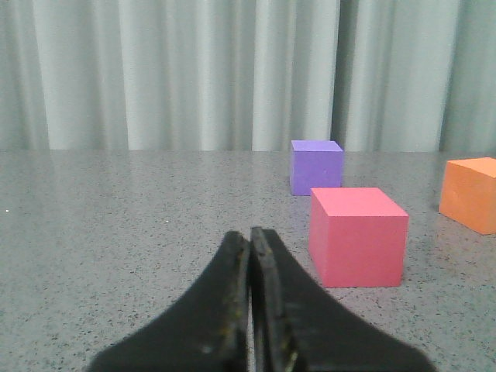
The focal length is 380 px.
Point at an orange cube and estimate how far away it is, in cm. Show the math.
Location: (469, 185)
Edge pixels: (467, 159), (467, 226)
Span in pixels = 226 − 159 = 67 px
Physical span ≈ 7.3 cm
Depth = focal length × physical span ÷ span in pixels = 380 × 7.3 ÷ 67 = 41.4 cm
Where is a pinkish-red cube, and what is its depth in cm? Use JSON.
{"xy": [359, 228], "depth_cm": 28.2}
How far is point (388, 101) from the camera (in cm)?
72.2
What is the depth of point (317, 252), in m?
0.319
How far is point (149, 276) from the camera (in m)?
0.309
